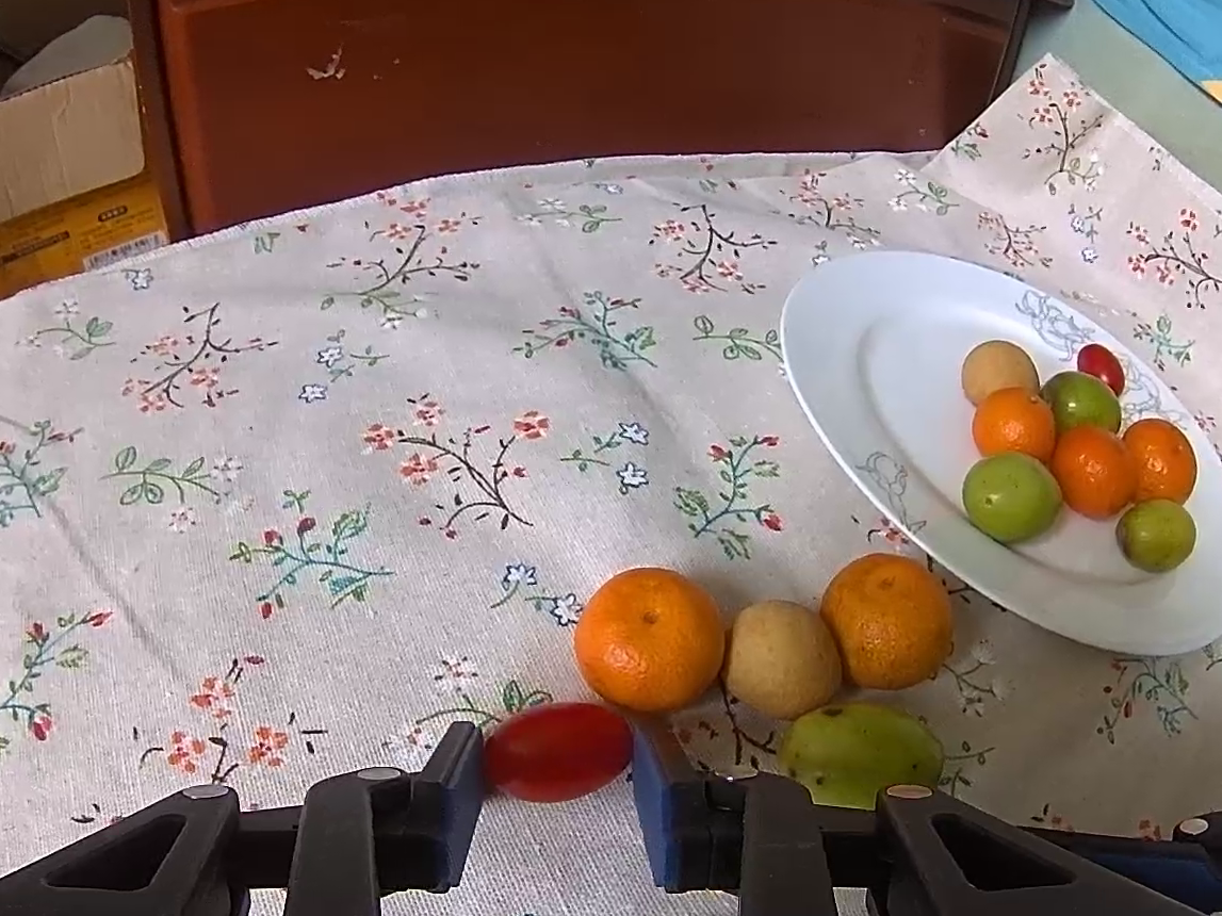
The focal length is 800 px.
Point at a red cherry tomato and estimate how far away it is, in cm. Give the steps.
Pixel: (557, 754)
Edges: (558, 703), (558, 801)
Size in the image = 801 - 703 = 98 px
Actual size: about 2.0 cm
Distance from the camera = focal length * actual size / size in the image = 800 * 2.0 / 98 = 16.3 cm
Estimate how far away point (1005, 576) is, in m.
0.199
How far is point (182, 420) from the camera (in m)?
0.231
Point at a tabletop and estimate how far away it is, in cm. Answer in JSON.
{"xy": [351, 410], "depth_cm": 23.9}
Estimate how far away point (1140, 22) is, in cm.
26.9
